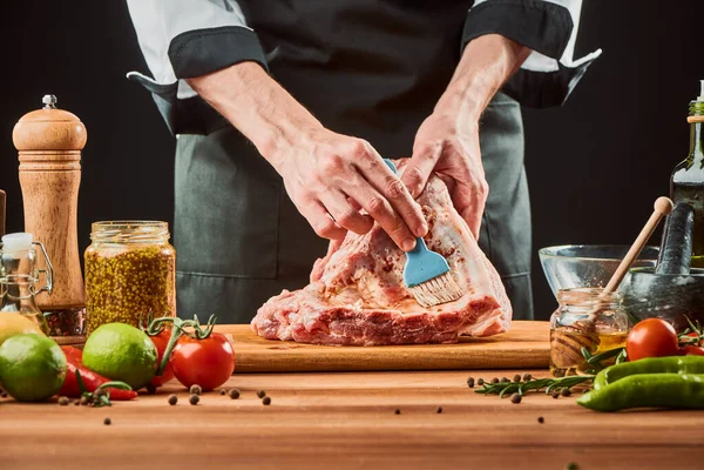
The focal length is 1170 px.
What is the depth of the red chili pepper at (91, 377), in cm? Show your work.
Opposite edges: (60, 389), (137, 393)
Actual size ≈ 14.0 cm
Size in pixels = √((137 − 60)² + (393 − 389)²) = 77 px
Depth = focal length × actual size / size in pixels = 1170 × 14.0 / 77 = 212.7 cm
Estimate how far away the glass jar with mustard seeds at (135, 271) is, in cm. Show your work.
Opposite edges: (135, 220), (135, 326)
Actual size ≈ 22.9 cm
Size in pixels = 326 − 220 = 106 px
Depth = focal length × actual size / size in pixels = 1170 × 22.9 / 106 = 252.8 cm
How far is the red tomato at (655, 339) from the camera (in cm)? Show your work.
Opposite edges: (625, 342), (678, 342)
Actual size ≈ 9.8 cm
Size in pixels = 678 − 625 = 53 px
Depth = focal length × actual size / size in pixels = 1170 × 9.8 / 53 = 216.3 cm
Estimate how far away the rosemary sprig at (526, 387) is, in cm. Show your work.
Opposite edges: (474, 389), (592, 382)
Actual size ≈ 21.7 cm
Size in pixels = √((592 − 474)² + (389 − 382)²) = 118 px
Depth = focal length × actual size / size in pixels = 1170 × 21.7 / 118 = 215.2 cm
